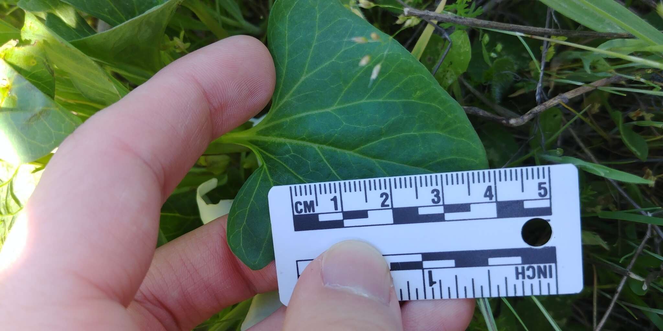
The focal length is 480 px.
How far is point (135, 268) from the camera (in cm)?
8.5
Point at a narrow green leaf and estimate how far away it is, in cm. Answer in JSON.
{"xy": [598, 169], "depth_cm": 9.8}
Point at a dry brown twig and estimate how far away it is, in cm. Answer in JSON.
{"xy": [508, 26], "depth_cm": 10.0}
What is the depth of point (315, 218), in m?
0.10
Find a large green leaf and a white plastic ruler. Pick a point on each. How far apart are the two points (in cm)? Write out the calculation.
Large green leaf: pixel (73, 69), depth ≈ 10.0 cm
White plastic ruler: pixel (439, 230), depth ≈ 10.1 cm
Gap in the image plane ≈ 8.4 cm
Depth gap = 10.1 - 10.0 = 0.1 cm
Straight-line distance = √(gap in the image plane² + depth gap²) = √(8.4² + 0.1²) = 8.4 cm
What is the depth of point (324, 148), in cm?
11.0
